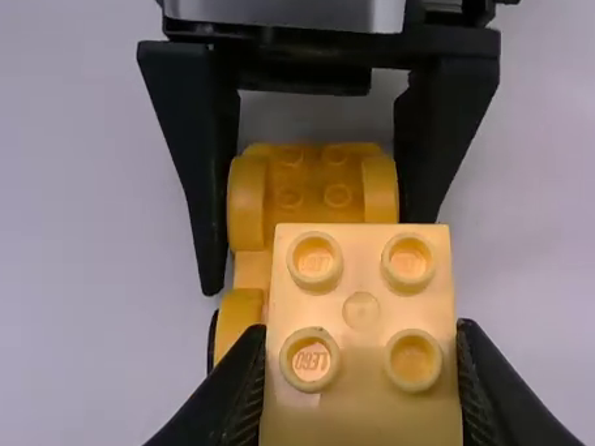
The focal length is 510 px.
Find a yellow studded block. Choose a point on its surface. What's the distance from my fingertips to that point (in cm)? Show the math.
Where the fingertips would meet: pixel (360, 352), depth ≈ 9.5 cm
Yellow studded block: pixel (362, 390), depth ≈ 8.0 cm
Forward = object depth - fingertip depth = 8.0 - 9.5 = -1.5 cm
Right of the fingertips ≈ 0.0 cm
Down from the fingertips ≈ 0.1 cm
Straight-line distance = √(forward² + right² + down²) = √((-1.5)² + 0.0² + 0.1²) = 1.5 cm
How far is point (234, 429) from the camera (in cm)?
6.5
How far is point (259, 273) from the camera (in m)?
0.16
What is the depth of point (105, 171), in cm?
19.9
